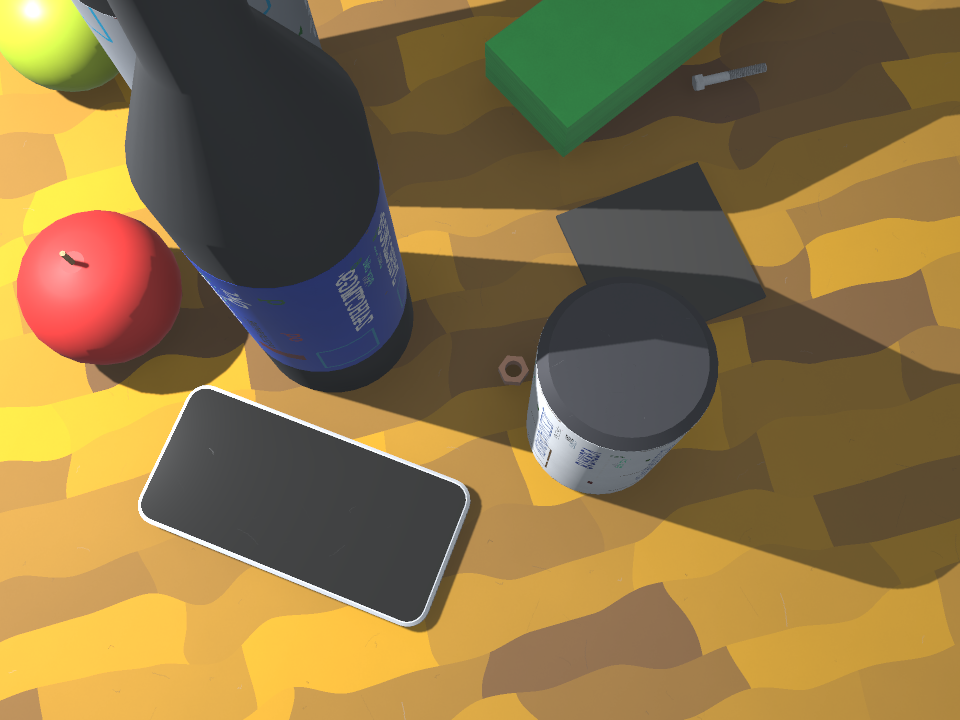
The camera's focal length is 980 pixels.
| physical length of the phone | 145 millimetres |
| the phone width across | 70 millimetres |
| dist the nut seen at (517, 362) to the bolt seen at (726, 76) | 191 millimetres |
| the phone seen at (306, 504) → the tile seen at (665, 241) length | 218 millimetres |
